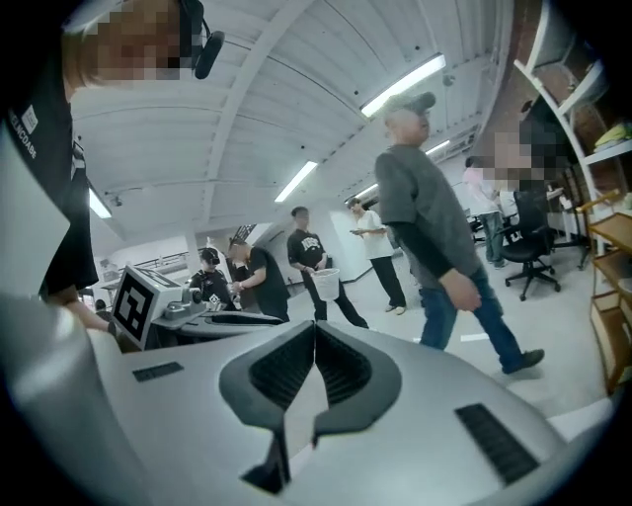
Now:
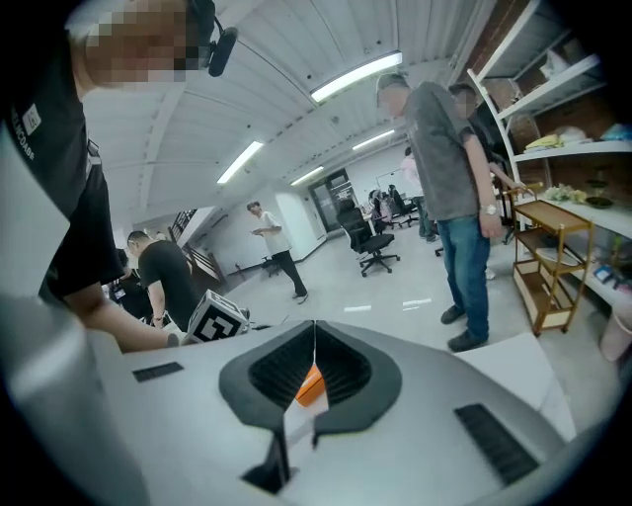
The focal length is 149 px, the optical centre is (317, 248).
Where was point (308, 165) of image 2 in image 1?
[362, 183]
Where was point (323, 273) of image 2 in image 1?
[375, 296]
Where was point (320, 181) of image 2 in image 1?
[375, 199]
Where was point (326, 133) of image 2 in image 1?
[379, 150]
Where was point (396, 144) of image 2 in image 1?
[452, 156]
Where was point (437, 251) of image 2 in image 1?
[508, 280]
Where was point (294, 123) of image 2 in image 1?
[347, 141]
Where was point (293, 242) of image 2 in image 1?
[346, 261]
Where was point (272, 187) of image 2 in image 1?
[327, 206]
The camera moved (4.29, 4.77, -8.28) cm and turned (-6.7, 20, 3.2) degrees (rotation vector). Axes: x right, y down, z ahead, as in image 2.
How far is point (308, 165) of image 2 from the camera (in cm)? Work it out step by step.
Match in image 1: (362, 183)
Lens distortion: small
Corrected for the turn = (362, 183) rotated by (6.7, -20, -3.2) degrees = (305, 163)
Parallax in x = 305 - 308 = -3 px, too small to triangulate
Depth by eye ≈ 439.1 cm
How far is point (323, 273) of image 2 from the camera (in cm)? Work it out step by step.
Match in image 1: (375, 296)
Lens distortion: small
Corrected for the turn = (375, 296) rotated by (6.7, -20, -3.2) degrees = (321, 273)
Parallax in x = 321 - 323 = -2 px, too small to triangulate
Depth by eye ≈ 305.5 cm
